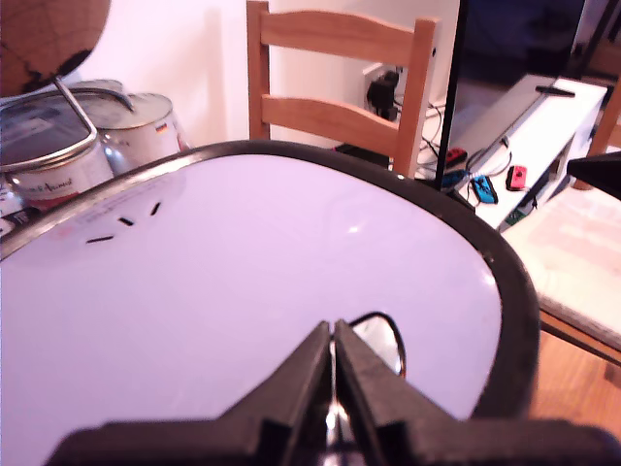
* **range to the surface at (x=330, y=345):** 0.115 metres
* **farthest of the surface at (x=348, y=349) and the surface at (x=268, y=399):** the surface at (x=348, y=349)
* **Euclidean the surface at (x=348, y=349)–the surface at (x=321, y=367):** 0.011 metres
